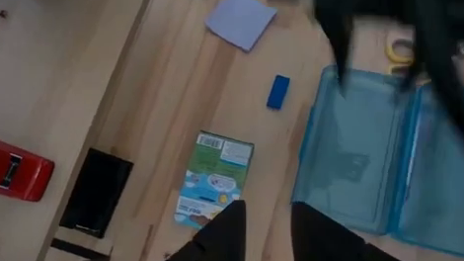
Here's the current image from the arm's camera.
Operator: Along the approach vector, what's the offset from the TCP to the printed packet seen at <213, 177>?
Robot: Roughly 26.2 centimetres.
Operator: Along the approach vector, what's the offset from the TCP to the scissors seen at <402, 48>?
Robot: Roughly 38.3 centimetres.
Operator: For alignment with the scissors seen at <402, 48>, how should the TCP move across and up or down in its own frame?
Robot: Right: 21.3 centimetres and up: 5.6 centimetres.
Operator: Sideways, where's the printed packet seen at <213, 177> compared to the fingertips?
Robot: Left: 4.8 centimetres.
